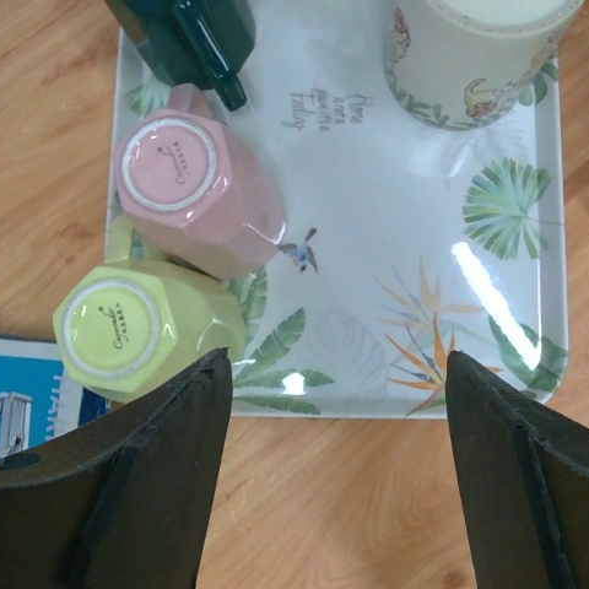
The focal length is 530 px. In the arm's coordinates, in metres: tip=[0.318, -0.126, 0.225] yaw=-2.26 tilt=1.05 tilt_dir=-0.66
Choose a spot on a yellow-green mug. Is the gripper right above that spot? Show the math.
Yellow-green mug: pixel (146, 313)
Where the gripper would land: (353, 376)
Gap right in the image ≈ -0.096 m
Gap up in the image ≈ 0.027 m
Image right, in the arm's axes = (cos(yaw), sin(yaw)) = (cos(-2.26), sin(-2.26)) = (-0.636, -0.772)
Image up, in the arm's axes = (-sin(yaw), cos(yaw)) = (0.772, -0.636)
Move = gap right · image right + gap up · image up = -0.096 · (-0.636, -0.772) + 0.027 · (0.772, -0.636) = (0.082, 0.057) m
Target = tip + move = (0.318, -0.126) + (0.082, 0.057) = (0.400, -0.069) m
Length of the move = √(0.082² + 0.057²) = 0.100 m
Lined up (within 0.02 m)? 0.100 ≥ 0.02, so no
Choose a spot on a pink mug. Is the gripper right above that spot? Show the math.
Pink mug: pixel (200, 199)
Where the gripper would land: (353, 376)
Gap right in the image ≈ -0.072 m
Gap up in the image ≈ 0.083 m
Image right, in the arm's axes = (cos(yaw), sin(yaw)) = (cos(-2.26), sin(-2.26)) = (-0.636, -0.772)
Image up, in the arm's axes = (-sin(yaw), cos(yaw)) = (0.772, -0.636)
Move = gap right · image right + gap up · image up = -0.072 · (-0.636, -0.772) + 0.083 · (0.772, -0.636) = (0.110, 0.003) m
Target = tip + move = (0.318, -0.126) + (0.110, 0.003) = (0.428, -0.123) m
Length of the move = √(0.110² + 0.003²) = 0.110 m
Lined up (within 0.02 m)? 0.110 ≥ 0.02, so no
